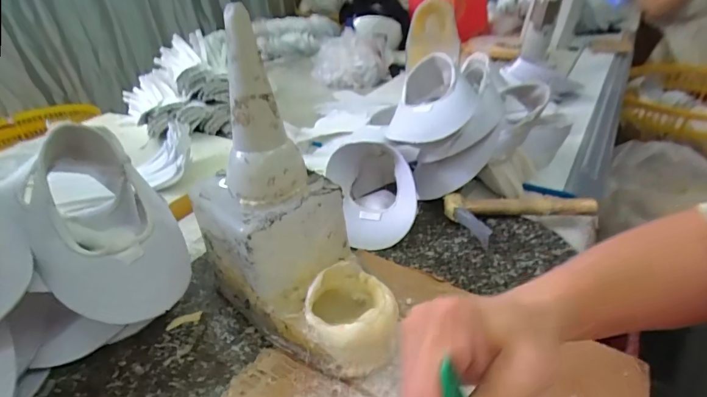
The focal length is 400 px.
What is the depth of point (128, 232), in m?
0.327
